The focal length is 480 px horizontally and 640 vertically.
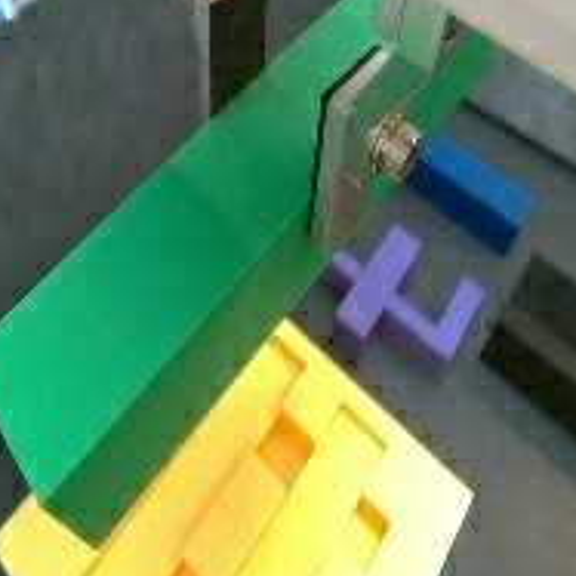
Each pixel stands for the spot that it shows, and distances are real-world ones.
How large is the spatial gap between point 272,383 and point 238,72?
244 mm

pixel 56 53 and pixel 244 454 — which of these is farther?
pixel 56 53

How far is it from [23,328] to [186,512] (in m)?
0.24

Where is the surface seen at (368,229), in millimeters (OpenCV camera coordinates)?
(82, -46, 507)

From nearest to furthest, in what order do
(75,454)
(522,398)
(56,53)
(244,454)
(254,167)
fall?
(75,454), (254,167), (244,454), (56,53), (522,398)

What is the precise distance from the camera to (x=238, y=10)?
0.14 metres

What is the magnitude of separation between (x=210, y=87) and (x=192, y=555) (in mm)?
241

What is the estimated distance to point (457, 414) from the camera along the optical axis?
0.42 meters

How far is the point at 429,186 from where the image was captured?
51.7 cm

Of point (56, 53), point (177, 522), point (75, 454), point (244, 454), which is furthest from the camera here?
point (56, 53)

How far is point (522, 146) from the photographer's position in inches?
22.55

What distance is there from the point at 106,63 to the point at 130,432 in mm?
377

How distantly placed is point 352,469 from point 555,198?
0.35 m

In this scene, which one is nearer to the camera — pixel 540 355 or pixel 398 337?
pixel 540 355

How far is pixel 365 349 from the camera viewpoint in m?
0.44

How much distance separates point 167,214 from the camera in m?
0.14

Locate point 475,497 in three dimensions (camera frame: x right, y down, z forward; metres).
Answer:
(0.146, 0.123, 0.393)

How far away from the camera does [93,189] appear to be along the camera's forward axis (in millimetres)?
423

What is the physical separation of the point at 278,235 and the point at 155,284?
0.04m

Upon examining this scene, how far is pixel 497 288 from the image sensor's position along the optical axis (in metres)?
0.48

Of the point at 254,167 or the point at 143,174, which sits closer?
the point at 254,167

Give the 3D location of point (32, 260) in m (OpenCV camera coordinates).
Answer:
(-0.217, -0.018, 0.393)

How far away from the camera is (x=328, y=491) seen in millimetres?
343
